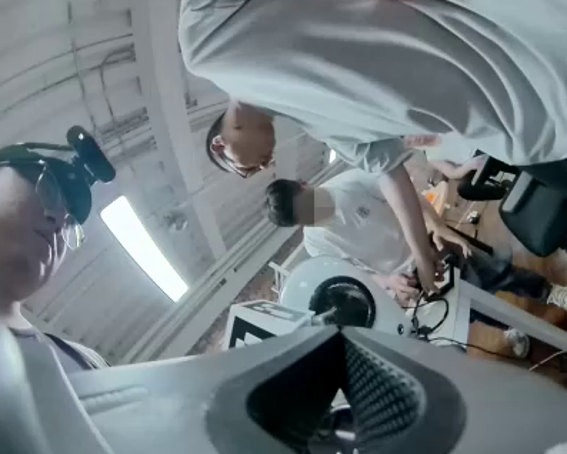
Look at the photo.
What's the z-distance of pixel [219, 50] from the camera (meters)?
The camera is 0.344m from pixel [219, 50].

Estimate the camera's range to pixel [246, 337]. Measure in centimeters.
Roughly 17.0cm from the viewpoint.

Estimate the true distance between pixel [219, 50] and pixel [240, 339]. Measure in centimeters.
Just about 45.9cm.

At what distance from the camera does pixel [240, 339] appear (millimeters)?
It's roughly 173mm from the lens.

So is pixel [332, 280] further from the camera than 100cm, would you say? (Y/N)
N.

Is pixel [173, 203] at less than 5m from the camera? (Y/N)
Y.

